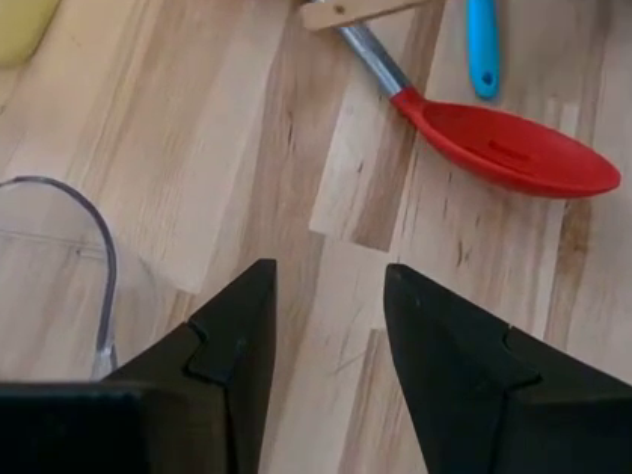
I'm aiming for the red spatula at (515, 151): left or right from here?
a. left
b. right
b
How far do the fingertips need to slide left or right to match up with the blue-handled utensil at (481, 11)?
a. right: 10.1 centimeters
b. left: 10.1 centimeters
a
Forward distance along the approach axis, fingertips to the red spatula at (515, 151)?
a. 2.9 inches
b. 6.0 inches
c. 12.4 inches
b
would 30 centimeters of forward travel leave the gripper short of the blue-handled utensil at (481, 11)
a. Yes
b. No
b
